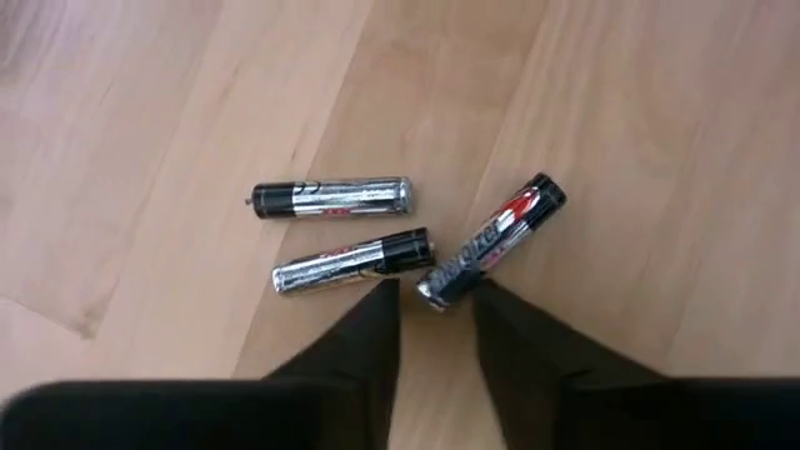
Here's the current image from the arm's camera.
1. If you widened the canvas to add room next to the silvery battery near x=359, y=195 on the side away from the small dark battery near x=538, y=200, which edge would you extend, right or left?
left
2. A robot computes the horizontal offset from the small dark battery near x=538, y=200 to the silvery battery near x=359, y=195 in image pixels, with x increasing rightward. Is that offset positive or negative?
negative
